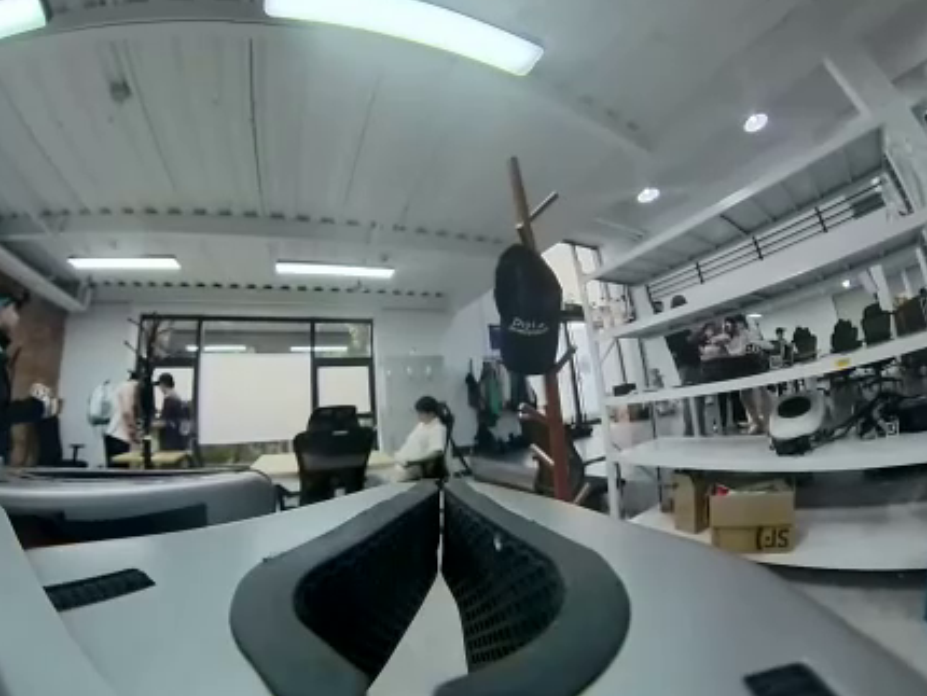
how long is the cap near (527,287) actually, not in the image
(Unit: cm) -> Approx. 25.8 cm.
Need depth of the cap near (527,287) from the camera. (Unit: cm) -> Approx. 63.5 cm.
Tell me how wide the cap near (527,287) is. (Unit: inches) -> Approx. 4.9 in.
